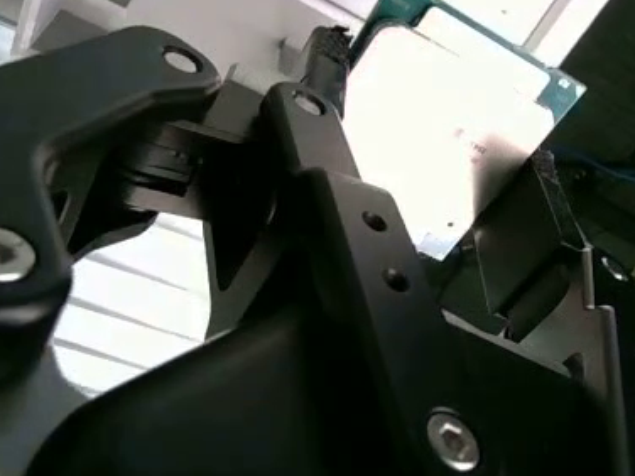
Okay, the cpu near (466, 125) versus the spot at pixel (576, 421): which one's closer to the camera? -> the spot at pixel (576, 421)
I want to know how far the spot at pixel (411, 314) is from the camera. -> 3.1 inches
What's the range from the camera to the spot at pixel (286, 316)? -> 3.3 inches
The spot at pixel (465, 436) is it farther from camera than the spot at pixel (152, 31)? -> no
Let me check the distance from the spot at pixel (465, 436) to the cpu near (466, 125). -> 3.4 inches
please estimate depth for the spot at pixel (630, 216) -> 53.4 inches
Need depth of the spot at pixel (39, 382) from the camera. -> 2.7 inches
